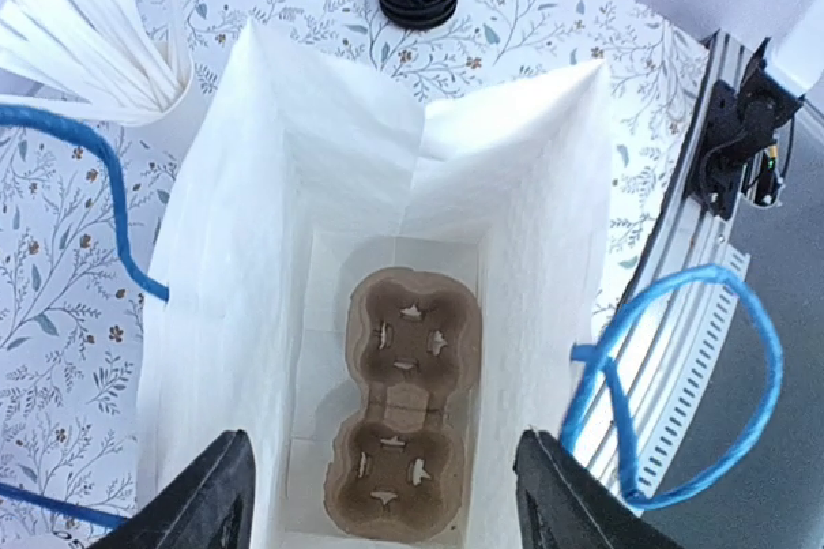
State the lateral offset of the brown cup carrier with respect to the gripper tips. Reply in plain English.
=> To line the gripper up with the brown cup carrier, it needs to move 0.9 inches to the right.
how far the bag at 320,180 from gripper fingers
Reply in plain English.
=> Distance from the claw tips to the bag at 320,180 is estimated at 8.7 inches.
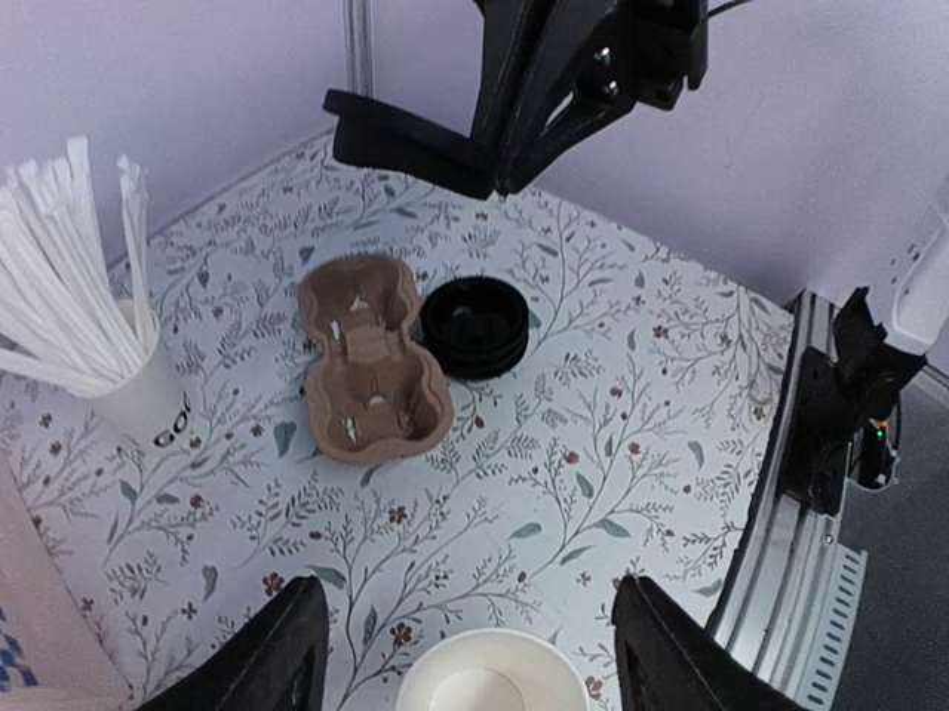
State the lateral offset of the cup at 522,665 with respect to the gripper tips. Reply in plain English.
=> To line the gripper up with the cup at 522,665, it needs to move 1.1 inches to the right.
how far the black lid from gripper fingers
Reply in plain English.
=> Distance from the claw tips to the black lid is estimated at 13.6 inches.
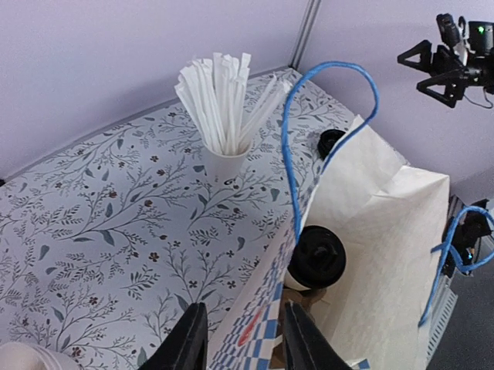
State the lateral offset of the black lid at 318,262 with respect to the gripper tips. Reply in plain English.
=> To line the gripper up with the black lid at 318,262, it needs to move 3.8 inches to the right.
